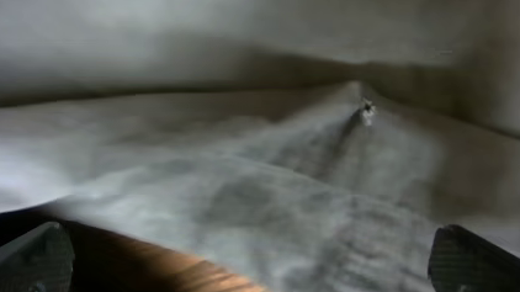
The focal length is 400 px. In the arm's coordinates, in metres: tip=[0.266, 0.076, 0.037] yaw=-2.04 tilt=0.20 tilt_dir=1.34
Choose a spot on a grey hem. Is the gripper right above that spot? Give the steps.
Grey hem: at (266, 189)
Spot straight below the gripper: (276, 144)
Offset right in the picture: about -0.003 m
Offset up in the picture: about -0.021 m
Picture right, in the arm's axes = (cos(yaw), sin(yaw)) = (cos(-2.04), sin(-2.04)) = (-0.452, -0.892)
Picture up, in the arm's axes = (-sin(yaw), cos(yaw)) = (0.892, -0.452)
Move = offset right * picture right + offset up * picture up = -0.003 * (-0.452, -0.892) + (-0.021) * (0.892, -0.452) = (-0.017, 0.012) m
New position = tip + move = (0.266, 0.076) + (-0.017, 0.012) = (0.249, 0.088) m
Distance to move = sqrt((-0.017)^2 + 0.012^2) = 0.021 m
Lined up (within 0.02 m)? 0.021 >= 0.02, so no
